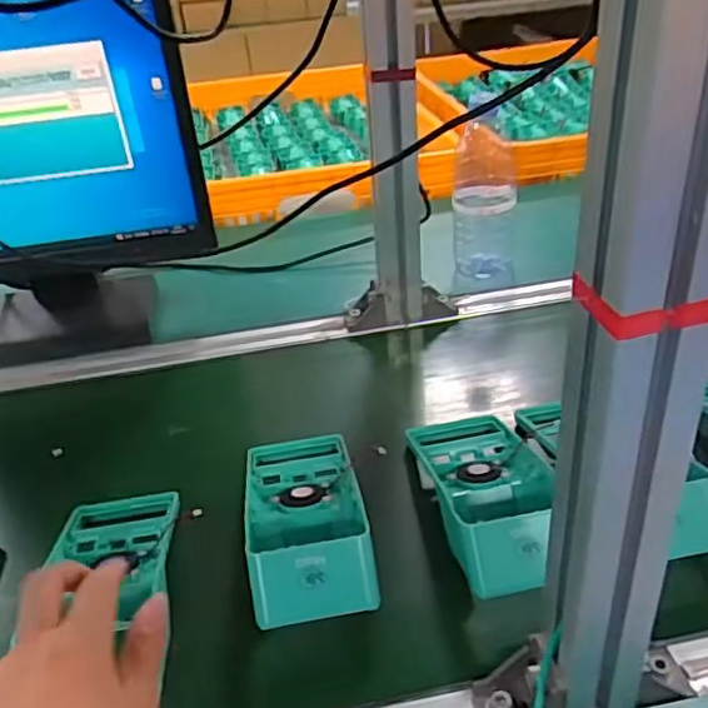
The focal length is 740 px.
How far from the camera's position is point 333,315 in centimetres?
81.0

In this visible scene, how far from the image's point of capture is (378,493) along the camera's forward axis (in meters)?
0.567

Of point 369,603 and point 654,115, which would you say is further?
point 369,603

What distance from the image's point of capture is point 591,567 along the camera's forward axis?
13.12 inches

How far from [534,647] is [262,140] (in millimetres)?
1236

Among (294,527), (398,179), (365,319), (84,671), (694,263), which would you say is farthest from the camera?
(365,319)

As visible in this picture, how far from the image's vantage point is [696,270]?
25.2cm

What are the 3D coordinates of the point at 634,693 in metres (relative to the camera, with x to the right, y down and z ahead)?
(0.149, 0.180, 0.393)

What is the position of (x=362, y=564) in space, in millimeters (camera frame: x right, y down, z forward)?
(5, 133, 467)

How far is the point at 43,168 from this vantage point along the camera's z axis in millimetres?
750

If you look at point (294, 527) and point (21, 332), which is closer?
point (294, 527)

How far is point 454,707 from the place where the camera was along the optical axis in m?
0.421

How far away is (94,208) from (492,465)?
49.4cm

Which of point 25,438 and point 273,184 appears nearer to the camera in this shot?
point 25,438

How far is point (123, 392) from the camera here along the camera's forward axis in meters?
0.805

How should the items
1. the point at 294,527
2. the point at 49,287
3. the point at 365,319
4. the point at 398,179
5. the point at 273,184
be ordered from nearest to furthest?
1. the point at 294,527
2. the point at 398,179
3. the point at 365,319
4. the point at 49,287
5. the point at 273,184

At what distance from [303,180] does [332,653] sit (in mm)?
714

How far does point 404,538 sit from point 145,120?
0.476 meters

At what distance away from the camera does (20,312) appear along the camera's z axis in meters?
0.847

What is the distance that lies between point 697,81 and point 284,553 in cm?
34.7

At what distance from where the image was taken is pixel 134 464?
0.801 metres

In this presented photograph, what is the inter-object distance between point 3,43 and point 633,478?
26.00 inches

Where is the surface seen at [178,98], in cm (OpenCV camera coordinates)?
(-17.0, -24.8, 71.6)
